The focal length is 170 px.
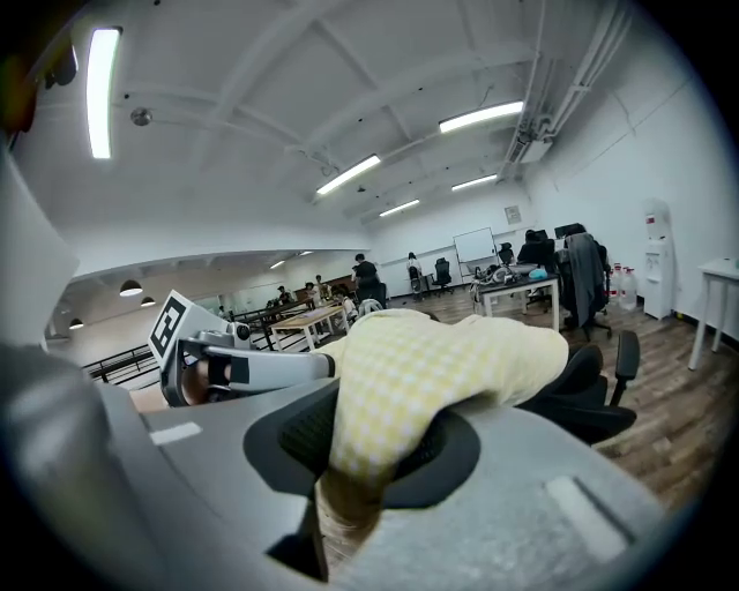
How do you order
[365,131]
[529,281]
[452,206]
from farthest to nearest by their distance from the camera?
[452,206] > [365,131] > [529,281]

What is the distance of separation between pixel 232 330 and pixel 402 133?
378.5 centimetres

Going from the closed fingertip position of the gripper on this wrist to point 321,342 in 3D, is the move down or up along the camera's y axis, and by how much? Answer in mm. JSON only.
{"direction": "down", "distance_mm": 1003}

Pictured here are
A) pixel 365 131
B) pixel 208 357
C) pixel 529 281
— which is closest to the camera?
pixel 208 357

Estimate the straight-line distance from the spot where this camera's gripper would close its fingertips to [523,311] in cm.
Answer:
317.5

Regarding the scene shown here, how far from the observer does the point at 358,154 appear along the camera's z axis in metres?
2.85

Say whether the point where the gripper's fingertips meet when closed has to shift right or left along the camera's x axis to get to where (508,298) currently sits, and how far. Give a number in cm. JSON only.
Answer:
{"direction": "right", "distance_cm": 291.4}

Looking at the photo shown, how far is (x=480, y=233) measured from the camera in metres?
4.45

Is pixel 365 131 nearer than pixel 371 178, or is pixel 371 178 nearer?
pixel 365 131

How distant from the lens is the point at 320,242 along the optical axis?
13.686 ft

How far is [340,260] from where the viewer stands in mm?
5558

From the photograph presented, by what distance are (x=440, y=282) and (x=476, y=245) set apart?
5.138 ft

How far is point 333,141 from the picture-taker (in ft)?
7.82

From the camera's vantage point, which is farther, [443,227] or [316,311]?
[443,227]

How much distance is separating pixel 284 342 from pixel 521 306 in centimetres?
482.6

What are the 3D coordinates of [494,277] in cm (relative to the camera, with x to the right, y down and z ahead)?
(135.6, -14.7, 159.8)

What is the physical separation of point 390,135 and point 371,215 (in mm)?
2962

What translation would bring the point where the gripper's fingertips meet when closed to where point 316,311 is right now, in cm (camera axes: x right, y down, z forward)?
(-86.4, 29.2, 289.3)

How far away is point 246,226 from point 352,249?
10.220 ft

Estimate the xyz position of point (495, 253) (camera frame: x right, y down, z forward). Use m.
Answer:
(3.776, -1.114, 4.345)

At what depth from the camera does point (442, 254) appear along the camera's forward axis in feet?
16.80

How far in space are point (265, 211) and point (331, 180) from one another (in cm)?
157.1

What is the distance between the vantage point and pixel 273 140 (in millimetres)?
1935

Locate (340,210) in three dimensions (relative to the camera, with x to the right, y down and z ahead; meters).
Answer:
(-0.791, -2.436, 4.942)

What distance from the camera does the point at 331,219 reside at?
4.62m

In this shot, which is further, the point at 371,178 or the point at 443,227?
the point at 443,227

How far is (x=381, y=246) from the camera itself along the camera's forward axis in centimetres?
577.9
